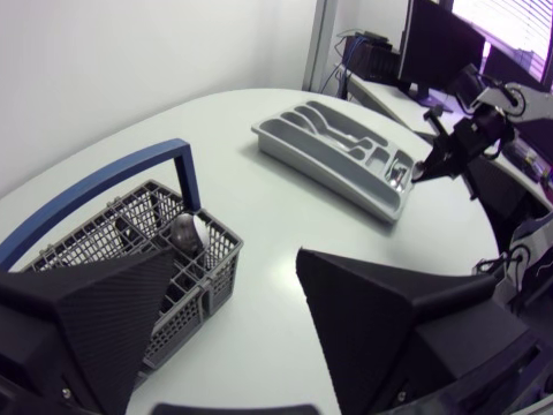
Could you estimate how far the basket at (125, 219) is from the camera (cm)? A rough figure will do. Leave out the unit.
24
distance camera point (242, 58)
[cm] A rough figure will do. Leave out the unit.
84
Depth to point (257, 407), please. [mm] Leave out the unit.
238
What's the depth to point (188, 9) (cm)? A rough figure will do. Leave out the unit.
54
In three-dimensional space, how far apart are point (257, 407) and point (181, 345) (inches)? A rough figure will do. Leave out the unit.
5
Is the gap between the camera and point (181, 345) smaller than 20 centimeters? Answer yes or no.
no
